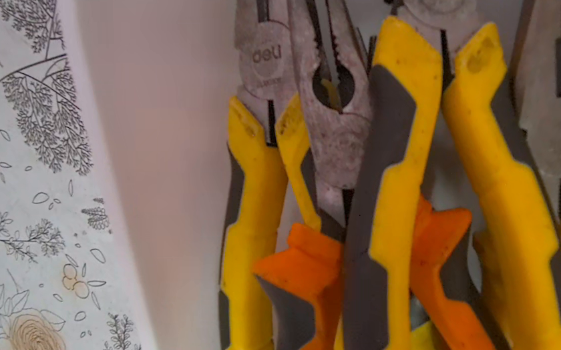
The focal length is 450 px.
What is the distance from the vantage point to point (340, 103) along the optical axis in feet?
0.396

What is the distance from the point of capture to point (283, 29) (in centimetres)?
13.2

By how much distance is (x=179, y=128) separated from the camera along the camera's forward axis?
0.148 metres

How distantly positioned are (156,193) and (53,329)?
164mm

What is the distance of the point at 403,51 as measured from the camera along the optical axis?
0.101 meters

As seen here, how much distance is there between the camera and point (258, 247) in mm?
144

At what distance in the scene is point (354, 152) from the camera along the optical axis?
0.373ft

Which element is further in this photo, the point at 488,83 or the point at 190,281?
the point at 190,281

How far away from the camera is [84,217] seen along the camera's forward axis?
24.0cm

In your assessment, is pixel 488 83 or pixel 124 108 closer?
pixel 488 83

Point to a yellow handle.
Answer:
[397,251]

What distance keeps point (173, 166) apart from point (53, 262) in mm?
141

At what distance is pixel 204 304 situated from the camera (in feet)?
0.491

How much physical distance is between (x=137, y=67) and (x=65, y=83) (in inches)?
4.14

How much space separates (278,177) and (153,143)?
0.116ft

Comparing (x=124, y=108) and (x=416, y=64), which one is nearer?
(x=416, y=64)

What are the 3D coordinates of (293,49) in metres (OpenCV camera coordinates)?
(0.005, -0.033, 0.128)

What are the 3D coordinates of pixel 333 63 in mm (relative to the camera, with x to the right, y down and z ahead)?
(15, -28, 123)
